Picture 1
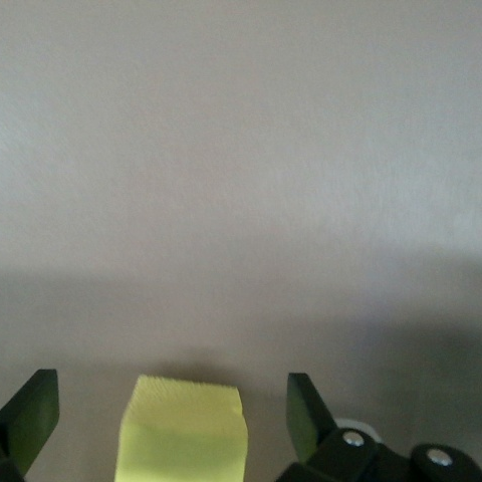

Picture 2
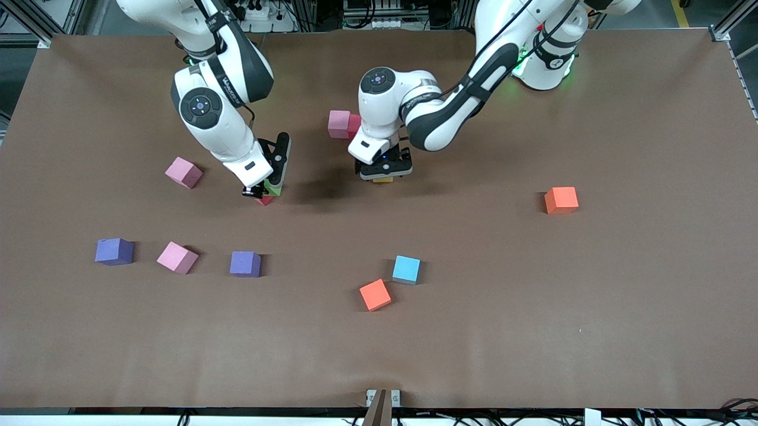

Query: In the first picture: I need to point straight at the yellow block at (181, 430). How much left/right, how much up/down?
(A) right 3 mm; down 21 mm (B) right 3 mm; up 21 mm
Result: A
